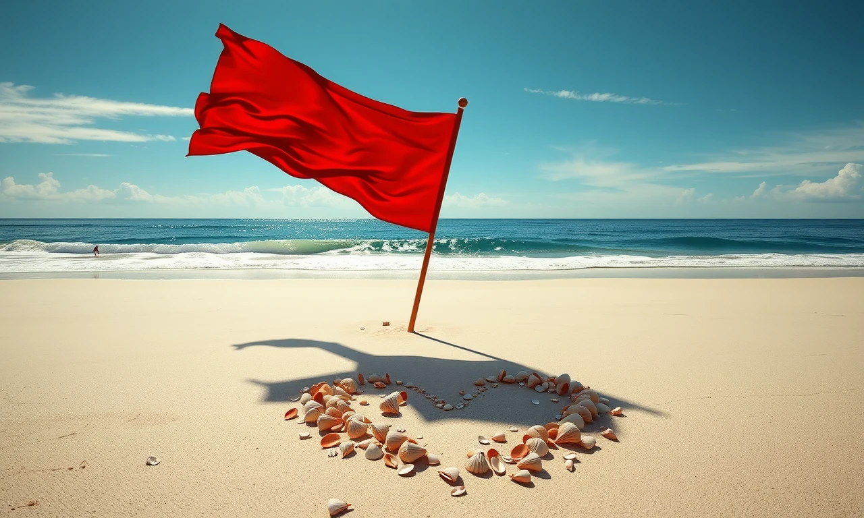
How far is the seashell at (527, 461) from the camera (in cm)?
222.9
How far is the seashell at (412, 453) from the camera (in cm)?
227.9
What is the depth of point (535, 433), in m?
2.54
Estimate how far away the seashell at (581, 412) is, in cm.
278.3
